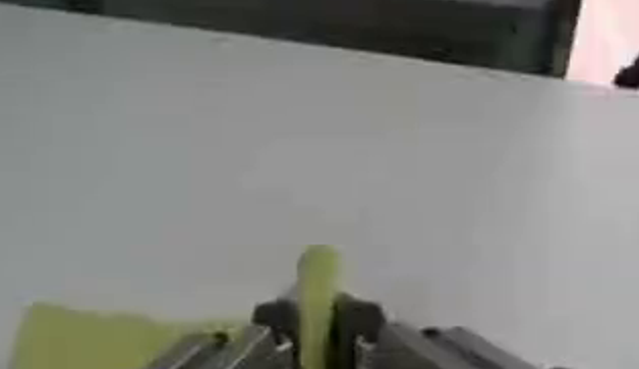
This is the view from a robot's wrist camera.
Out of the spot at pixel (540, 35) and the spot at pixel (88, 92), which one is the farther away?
the spot at pixel (540, 35)
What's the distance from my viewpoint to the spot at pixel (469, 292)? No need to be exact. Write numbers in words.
two hundred thirty-four millimetres
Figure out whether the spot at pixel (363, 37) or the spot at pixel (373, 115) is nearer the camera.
the spot at pixel (373, 115)
